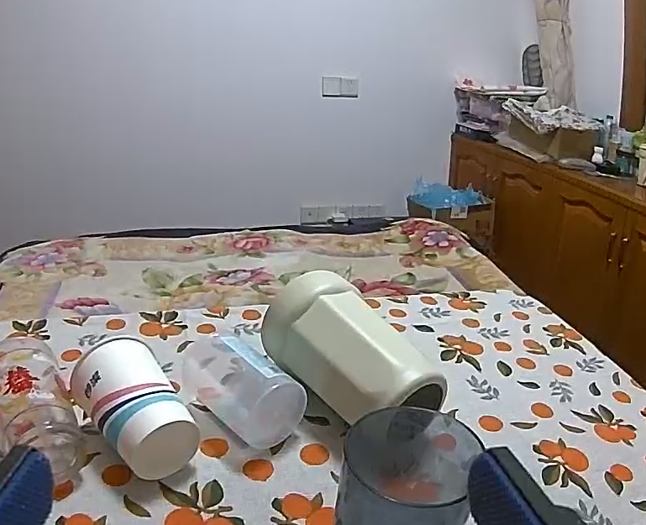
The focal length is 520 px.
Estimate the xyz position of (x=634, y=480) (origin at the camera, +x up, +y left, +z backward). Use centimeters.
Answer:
(-15.9, -24.8, -32.2)

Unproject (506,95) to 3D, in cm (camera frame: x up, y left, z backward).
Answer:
(74.2, -81.8, -210.6)

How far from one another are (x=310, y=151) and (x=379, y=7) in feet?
2.520

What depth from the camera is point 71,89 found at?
193.3 centimetres

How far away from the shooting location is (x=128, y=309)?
1.074m

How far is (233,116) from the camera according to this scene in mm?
2188

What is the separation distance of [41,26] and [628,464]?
2.337m

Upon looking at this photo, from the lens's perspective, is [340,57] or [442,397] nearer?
[442,397]

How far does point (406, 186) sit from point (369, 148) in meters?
0.284

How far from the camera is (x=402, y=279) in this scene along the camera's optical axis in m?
1.340

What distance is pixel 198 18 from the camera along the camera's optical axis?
198.8 cm

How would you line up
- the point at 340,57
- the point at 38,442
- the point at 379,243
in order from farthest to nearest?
the point at 340,57 > the point at 379,243 > the point at 38,442

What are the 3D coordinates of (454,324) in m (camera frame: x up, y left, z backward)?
(-0.065, -0.142, -0.541)

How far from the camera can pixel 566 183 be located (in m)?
1.733

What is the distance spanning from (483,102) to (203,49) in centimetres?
125.3

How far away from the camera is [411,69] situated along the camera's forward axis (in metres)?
2.330

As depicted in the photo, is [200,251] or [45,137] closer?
[200,251]

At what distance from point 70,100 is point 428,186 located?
162.5cm

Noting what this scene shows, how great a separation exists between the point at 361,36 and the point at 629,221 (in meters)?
1.411

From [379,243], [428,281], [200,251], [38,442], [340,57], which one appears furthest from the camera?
[340,57]

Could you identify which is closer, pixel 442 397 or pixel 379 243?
pixel 442 397

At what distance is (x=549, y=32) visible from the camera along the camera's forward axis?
2029 mm

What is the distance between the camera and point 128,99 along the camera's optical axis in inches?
79.68
